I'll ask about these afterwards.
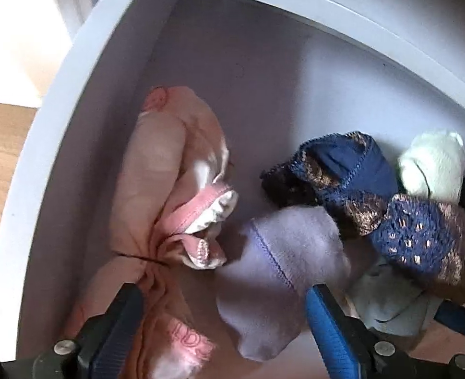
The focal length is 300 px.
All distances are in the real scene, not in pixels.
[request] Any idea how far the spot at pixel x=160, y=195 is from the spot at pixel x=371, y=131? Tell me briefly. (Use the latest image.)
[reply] Close to 19.6 cm.
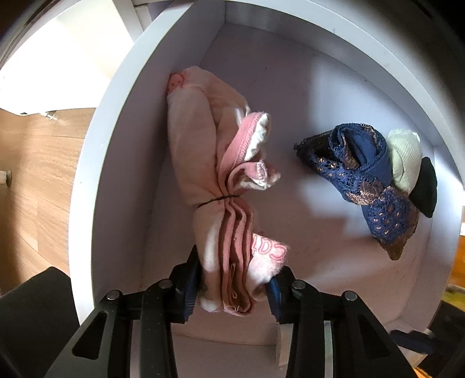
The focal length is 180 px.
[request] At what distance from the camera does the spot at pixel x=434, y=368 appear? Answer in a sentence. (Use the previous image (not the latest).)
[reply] I'd say 6.1 cm.
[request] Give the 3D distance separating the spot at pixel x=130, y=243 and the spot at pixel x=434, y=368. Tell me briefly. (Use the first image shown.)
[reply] Close to 14.8 cm.
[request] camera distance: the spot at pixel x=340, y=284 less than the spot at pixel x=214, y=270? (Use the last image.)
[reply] nope
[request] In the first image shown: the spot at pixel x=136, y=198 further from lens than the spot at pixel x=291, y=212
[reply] nope
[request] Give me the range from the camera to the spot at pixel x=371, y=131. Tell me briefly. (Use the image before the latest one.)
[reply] Approximately 24.4 cm.
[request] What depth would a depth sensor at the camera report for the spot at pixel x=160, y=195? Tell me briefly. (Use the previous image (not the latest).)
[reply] Maybe 15.4 cm.
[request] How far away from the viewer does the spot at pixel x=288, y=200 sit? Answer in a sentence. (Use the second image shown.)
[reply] Its depth is about 25.1 cm.
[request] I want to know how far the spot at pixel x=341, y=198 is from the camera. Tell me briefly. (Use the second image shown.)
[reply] Close to 25.7 cm.
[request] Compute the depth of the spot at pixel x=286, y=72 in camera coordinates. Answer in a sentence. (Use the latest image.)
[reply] The camera is 24.4 cm from the spot at pixel x=286, y=72.
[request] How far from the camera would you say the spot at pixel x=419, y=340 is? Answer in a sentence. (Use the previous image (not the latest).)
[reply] I'd say 19.4 cm.
